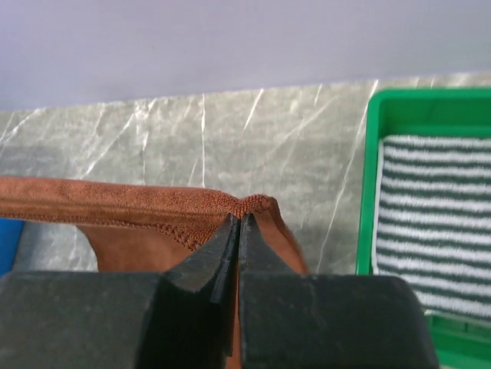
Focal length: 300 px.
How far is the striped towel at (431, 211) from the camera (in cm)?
29.5
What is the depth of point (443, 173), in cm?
30.3
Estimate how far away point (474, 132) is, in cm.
31.2
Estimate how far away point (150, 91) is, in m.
0.47
